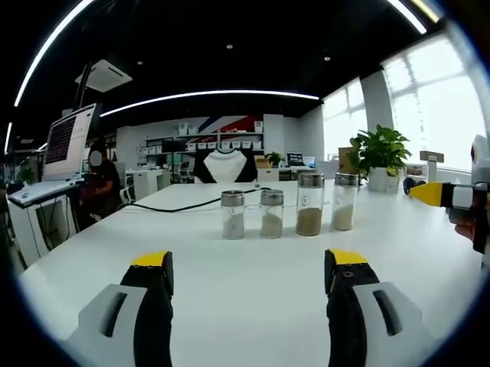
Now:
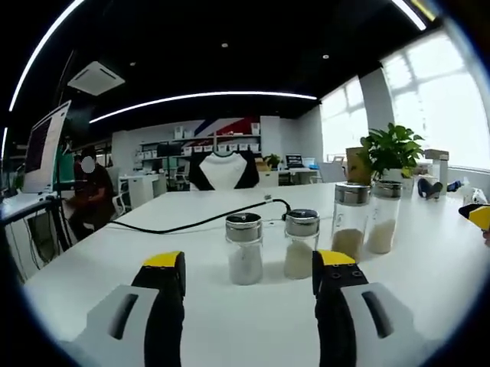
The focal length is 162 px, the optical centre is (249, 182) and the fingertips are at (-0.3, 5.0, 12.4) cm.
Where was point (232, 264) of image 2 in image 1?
[224, 226]
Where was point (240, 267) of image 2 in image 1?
[228, 226]
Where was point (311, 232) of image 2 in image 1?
[278, 204]
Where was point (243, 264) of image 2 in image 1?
[231, 224]
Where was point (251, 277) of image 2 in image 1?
[237, 234]
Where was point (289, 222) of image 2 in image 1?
[263, 196]
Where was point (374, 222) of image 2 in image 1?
[338, 206]
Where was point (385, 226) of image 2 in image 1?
[346, 209]
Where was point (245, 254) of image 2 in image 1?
[232, 217]
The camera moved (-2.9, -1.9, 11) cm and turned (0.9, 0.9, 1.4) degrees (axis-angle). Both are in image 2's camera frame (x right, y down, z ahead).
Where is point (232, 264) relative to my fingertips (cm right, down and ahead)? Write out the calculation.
Match in image 1: (224, 226)
Lens distortion: too large to triangulate
Depth ≈ 18.6 cm
Right of the camera ≈ -2.2 cm
Down from the camera ≈ 10.4 cm
Offset = (right, down, depth) - fingertips = (-2.2, 10.4, 18.6) - (-0.3, 5.0, 12.4) = (-1.9, 5.4, 6.2) cm
Between the fingers? no
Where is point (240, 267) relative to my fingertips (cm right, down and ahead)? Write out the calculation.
Match in image 1: (228, 226)
Lens distortion: too large to triangulate
Depth ≈ 18.2 cm
Right of the camera ≈ -1.2 cm
Down from the camera ≈ 10.6 cm
Offset = (right, down, depth) - fingertips = (-1.2, 10.6, 18.2) - (-0.3, 5.0, 12.4) = (-0.9, 5.6, 5.8) cm
Between the fingers? no
